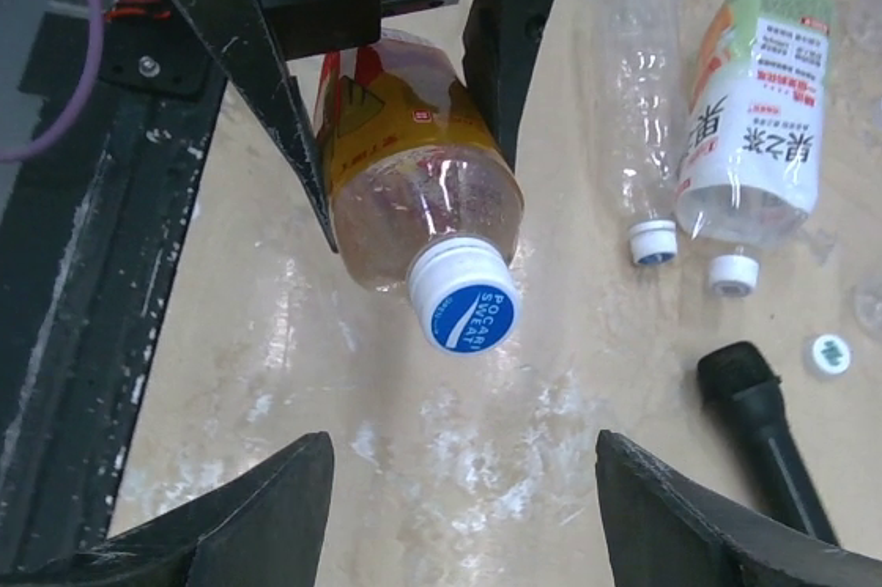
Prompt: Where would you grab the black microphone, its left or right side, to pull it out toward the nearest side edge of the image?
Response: right

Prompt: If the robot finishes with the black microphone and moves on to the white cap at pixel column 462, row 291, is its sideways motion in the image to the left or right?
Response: left

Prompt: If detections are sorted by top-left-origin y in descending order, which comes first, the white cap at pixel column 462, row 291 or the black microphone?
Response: the black microphone

